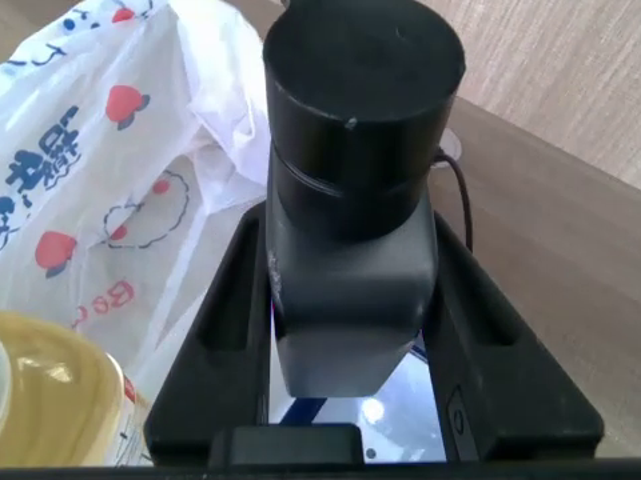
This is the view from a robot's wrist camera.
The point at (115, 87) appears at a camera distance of 27.5 centimetres.
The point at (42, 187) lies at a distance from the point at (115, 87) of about 8.1 centimetres.
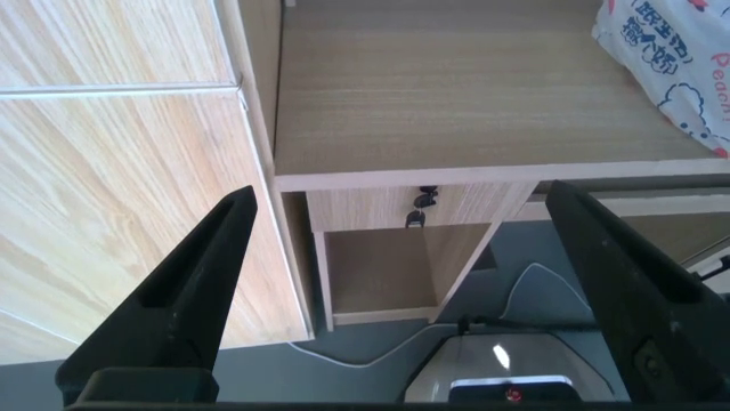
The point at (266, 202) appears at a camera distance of 43.0 centimetres.
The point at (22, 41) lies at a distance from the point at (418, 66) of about 41.5 centimetres.
